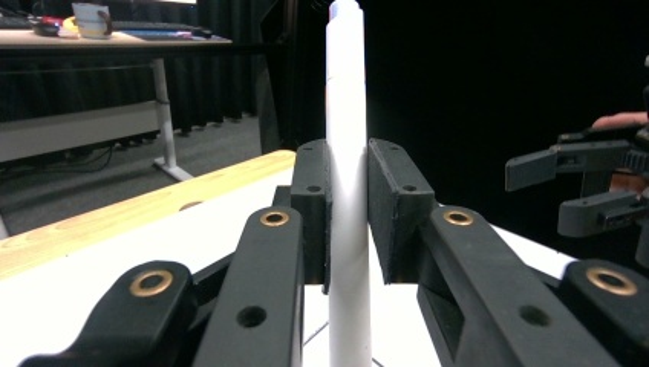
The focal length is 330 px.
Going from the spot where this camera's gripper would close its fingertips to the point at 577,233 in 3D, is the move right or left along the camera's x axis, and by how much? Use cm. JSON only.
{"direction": "right", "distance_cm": 14.4}

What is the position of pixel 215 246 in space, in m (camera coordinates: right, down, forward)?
(-0.120, 0.069, 0.363)

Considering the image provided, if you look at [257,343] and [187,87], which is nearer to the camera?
[257,343]

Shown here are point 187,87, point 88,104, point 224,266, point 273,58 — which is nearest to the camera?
point 224,266

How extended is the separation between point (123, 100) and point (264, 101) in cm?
92.9

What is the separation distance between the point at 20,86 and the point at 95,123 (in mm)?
366

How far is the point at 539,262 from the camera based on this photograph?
379 millimetres

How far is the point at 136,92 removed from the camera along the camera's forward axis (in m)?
1.902

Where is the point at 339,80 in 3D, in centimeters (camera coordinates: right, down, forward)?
(0.4, -3.1, 10.0)

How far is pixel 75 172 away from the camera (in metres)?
1.778

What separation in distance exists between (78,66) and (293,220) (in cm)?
208.1

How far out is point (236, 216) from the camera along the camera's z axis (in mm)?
418

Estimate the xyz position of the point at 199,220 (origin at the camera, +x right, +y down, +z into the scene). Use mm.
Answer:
(-151, 45, 402)

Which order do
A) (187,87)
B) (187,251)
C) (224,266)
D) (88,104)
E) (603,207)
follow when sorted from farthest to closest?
1. (187,87)
2. (88,104)
3. (187,251)
4. (603,207)
5. (224,266)

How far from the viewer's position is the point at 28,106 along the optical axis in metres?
1.547

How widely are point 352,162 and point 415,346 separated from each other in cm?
23.9

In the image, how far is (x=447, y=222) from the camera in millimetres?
74

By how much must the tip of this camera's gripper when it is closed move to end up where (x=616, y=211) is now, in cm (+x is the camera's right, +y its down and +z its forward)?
(16.2, 1.5, 8.2)

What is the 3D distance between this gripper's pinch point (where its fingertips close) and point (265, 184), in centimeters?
39.4

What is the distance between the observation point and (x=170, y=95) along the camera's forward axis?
2.160 meters

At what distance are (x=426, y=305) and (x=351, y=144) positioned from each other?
0.048 m

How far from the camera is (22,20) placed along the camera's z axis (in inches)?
44.16

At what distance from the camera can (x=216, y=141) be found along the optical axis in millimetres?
2275

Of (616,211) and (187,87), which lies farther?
(187,87)

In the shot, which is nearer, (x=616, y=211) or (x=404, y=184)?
(x=404, y=184)

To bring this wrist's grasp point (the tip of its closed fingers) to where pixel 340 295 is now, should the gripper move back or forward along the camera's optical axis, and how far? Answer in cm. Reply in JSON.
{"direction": "back", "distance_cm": 1.8}

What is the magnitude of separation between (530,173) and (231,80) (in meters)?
2.488
